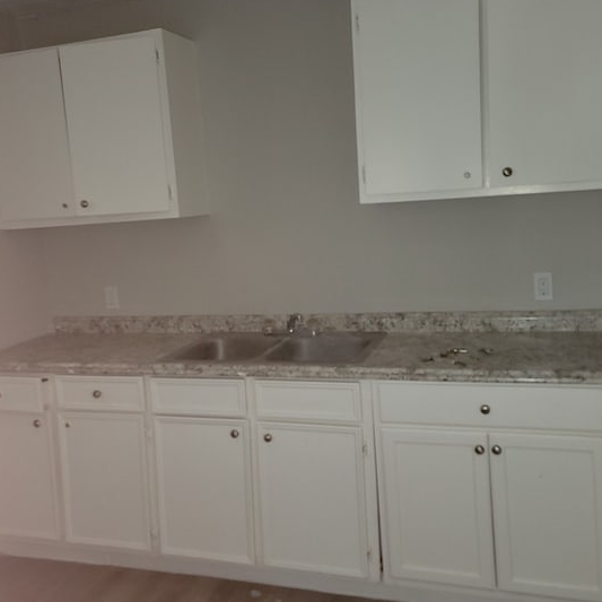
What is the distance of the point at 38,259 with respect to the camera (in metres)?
3.34

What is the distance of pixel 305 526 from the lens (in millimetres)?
2527

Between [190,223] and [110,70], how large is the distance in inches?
29.3

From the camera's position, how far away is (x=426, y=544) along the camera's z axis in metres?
2.40

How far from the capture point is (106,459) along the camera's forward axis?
274cm

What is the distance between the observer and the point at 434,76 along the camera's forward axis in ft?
7.81

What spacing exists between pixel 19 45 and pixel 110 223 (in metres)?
0.98

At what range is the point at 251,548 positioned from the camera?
2.60 meters

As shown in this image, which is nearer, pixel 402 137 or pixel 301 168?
pixel 402 137

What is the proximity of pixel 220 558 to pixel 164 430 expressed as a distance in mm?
533

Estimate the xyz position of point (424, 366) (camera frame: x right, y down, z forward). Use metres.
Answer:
(0.42, 0.22, 2.33)

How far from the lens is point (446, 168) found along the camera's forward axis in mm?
2418

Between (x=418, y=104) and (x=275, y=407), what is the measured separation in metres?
1.20

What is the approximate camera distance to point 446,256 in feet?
9.20

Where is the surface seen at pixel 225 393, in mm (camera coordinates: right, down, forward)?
(-282, 344, 2546)

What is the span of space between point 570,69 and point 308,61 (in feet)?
3.53

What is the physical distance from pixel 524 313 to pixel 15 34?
8.68 feet

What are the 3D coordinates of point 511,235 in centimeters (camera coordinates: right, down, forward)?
(83, -26, 272)

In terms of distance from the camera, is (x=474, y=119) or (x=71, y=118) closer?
(x=474, y=119)

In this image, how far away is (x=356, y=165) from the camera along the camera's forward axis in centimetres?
286

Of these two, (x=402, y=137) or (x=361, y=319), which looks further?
(x=361, y=319)
